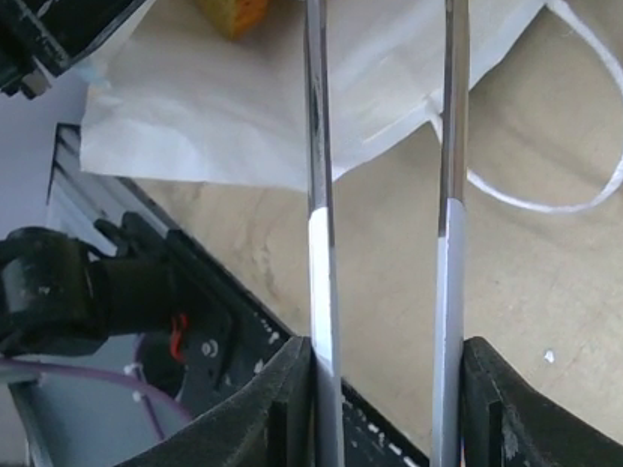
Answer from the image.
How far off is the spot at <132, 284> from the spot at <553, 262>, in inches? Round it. That's roughly 13 inches.
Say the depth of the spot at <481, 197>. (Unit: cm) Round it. Around 33 centimetres.
